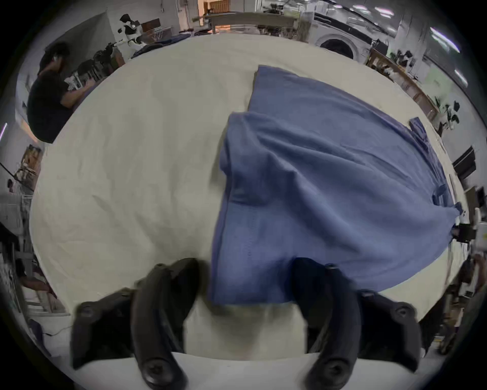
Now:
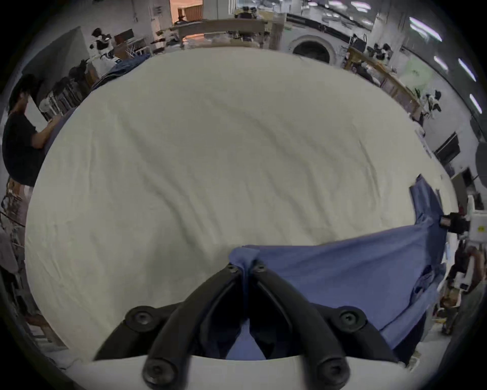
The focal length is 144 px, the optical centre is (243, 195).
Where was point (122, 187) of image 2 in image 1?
[192, 87]
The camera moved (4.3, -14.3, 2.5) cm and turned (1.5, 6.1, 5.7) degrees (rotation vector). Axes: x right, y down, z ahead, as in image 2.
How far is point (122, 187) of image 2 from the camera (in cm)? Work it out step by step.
In image 1: (192, 87)
Lens distortion: too large to triangulate
Depth ≈ 14.2 cm
